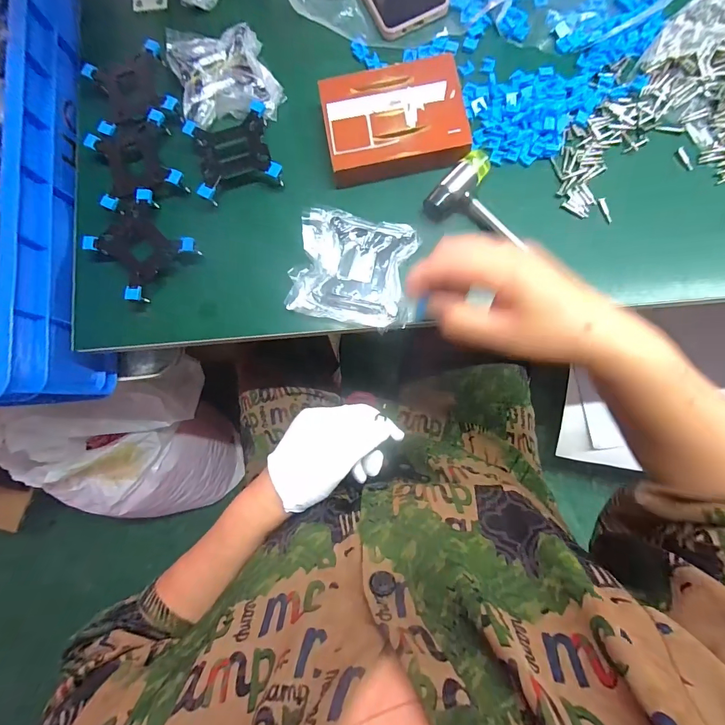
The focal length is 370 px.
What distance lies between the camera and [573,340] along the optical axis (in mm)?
242

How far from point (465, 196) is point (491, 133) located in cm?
8.3

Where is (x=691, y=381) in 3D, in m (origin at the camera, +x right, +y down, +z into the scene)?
(0.223, 0.013, 0.252)

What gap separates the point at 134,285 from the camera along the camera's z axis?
0.375m

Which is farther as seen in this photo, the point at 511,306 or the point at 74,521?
the point at 74,521

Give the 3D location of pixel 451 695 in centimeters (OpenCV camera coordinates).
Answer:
(4.1, 15.4, 17.1)

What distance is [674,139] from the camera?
1.238 ft

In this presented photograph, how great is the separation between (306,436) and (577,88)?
44.9cm

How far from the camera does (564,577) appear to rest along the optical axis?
21.9 centimetres

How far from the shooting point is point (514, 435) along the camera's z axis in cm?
49.9

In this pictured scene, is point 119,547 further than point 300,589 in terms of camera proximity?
Yes

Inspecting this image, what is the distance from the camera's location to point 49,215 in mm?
395

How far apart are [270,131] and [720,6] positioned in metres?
0.473

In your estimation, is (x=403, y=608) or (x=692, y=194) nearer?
(x=403, y=608)

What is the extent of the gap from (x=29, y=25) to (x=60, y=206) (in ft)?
0.613

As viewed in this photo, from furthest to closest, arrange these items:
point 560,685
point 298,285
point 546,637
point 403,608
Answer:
point 298,285 → point 403,608 → point 546,637 → point 560,685

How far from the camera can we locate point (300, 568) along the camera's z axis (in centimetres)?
26.9

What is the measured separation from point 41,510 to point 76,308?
46.36 inches

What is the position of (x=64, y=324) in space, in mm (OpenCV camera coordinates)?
(-323, -41, 403)

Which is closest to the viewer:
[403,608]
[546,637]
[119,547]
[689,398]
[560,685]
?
[560,685]

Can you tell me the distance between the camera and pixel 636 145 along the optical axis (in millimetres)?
375

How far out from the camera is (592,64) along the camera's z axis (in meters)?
0.388

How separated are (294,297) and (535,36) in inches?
15.08
